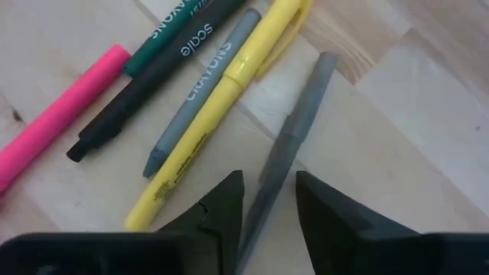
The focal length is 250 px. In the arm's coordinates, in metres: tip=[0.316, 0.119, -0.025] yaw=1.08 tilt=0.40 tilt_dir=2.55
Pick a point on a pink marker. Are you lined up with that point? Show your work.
Pink marker: pixel (57, 126)
Going straight down, the gripper lands at: (270, 181)
Error right in the picture: about -0.086 m
Error up in the picture: about 0.022 m
Picture right, in the arm's axes = (cos(yaw), sin(yaw)) = (cos(1.08), sin(1.08)) = (0.471, 0.882)
Picture up, in the arm's axes = (-sin(yaw), cos(yaw)) = (-0.882, 0.471)
Move = error right * picture right + error up * picture up = -0.086 * (0.471, 0.882) + 0.022 * (-0.882, 0.471) = (-0.060, -0.065) m
New position = tip + move = (0.316, 0.119) + (-0.060, -0.065) = (0.256, 0.054) m
Distance to move = sqrt((-0.060)^2 + (-0.065)^2) = 0.088 m
Lined up (within 0.02 m)? 0.088 >= 0.02, so no
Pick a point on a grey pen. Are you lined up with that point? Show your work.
Grey pen: pixel (294, 130)
Going straight down, the gripper lands at: (270, 181)
Error right in the picture: about 0.009 m
Error up in the picture: about 0.022 m
Picture right, in the arm's axes = (cos(yaw), sin(yaw)) = (cos(1.08), sin(1.08)) = (0.471, 0.882)
Picture up, in the arm's axes = (-sin(yaw), cos(yaw)) = (-0.882, 0.471)
Move = error right * picture right + error up * picture up = 0.009 * (0.471, 0.882) + 0.022 * (-0.882, 0.471) = (-0.015, 0.018) m
New position = tip + move = (0.316, 0.119) + (-0.015, 0.018) = (0.301, 0.137) m
Distance to move = sqrt((-0.015)^2 + 0.018^2) = 0.023 m
Lined up (within 0.02 m)? 0.023 >= 0.02, so no
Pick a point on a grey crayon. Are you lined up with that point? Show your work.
Grey crayon: pixel (207, 92)
Going straight down, the gripper lands at: (270, 181)
Error right in the picture: about -0.026 m
Error up in the picture: about 0.036 m
Picture right, in the arm's axes = (cos(yaw), sin(yaw)) = (cos(1.08), sin(1.08)) = (0.471, 0.882)
Picture up, in the arm's axes = (-sin(yaw), cos(yaw)) = (-0.882, 0.471)
Move = error right * picture right + error up * picture up = -0.026 * (0.471, 0.882) + 0.036 * (-0.882, 0.471) = (-0.044, -0.006) m
New position = tip + move = (0.316, 0.119) + (-0.044, -0.006) = (0.272, 0.113) m
Distance to move = sqrt((-0.044)^2 + (-0.006)^2) = 0.044 m
Lined up (within 0.02 m)? 0.044 >= 0.02, so no
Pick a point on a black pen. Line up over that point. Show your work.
Black pen: pixel (146, 92)
Going straight down, the gripper lands at: (270, 181)
Error right in the picture: about -0.051 m
Error up in the picture: about 0.036 m
Picture right, in the arm's axes = (cos(yaw), sin(yaw)) = (cos(1.08), sin(1.08)) = (0.471, 0.882)
Picture up, in the arm's axes = (-sin(yaw), cos(yaw)) = (-0.882, 0.471)
Move = error right * picture right + error up * picture up = -0.051 * (0.471, 0.882) + 0.036 * (-0.882, 0.471) = (-0.056, -0.028) m
New position = tip + move = (0.316, 0.119) + (-0.056, -0.028) = (0.260, 0.091) m
Distance to move = sqrt((-0.056)^2 + (-0.028)^2) = 0.063 m
Lined up already (within 0.02 m)? 0.063 >= 0.02, so no
